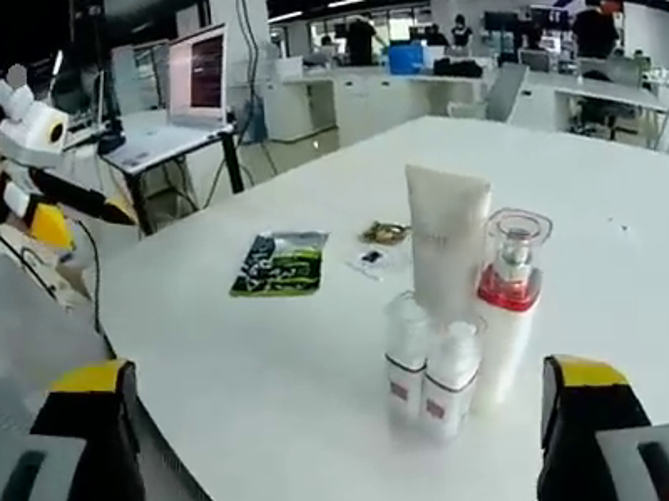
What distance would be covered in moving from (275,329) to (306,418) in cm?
12.2

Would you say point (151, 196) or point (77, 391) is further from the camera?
point (151, 196)

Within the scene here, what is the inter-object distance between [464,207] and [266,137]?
409.5 cm

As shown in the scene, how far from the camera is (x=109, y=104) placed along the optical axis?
117.3cm

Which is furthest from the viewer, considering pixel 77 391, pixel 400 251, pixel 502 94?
pixel 502 94

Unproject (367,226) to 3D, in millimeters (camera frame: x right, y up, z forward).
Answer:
(51, 38, 552)

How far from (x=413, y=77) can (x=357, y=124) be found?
727 millimetres

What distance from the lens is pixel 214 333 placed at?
38.2cm

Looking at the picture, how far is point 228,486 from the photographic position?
223 millimetres

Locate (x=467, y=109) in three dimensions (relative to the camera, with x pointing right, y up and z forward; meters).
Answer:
(0.916, 0.950, 2.155)

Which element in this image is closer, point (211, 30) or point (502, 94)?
point (211, 30)

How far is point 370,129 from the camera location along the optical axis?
9.705 ft

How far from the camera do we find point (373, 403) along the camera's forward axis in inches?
11.17

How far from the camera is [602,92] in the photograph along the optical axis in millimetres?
1727

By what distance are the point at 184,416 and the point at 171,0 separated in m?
0.787

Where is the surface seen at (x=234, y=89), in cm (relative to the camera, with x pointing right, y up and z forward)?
(-126.3, 199.0, 396.1)

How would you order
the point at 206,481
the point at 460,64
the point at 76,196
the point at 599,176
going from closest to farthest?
1. the point at 206,481
2. the point at 76,196
3. the point at 599,176
4. the point at 460,64

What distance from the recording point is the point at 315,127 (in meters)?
3.974

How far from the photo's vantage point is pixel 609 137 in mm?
2561

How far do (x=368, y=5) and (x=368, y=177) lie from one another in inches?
215.09

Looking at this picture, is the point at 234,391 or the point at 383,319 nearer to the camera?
the point at 234,391

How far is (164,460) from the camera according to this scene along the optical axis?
0.248 metres

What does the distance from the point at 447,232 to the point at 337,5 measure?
5907mm
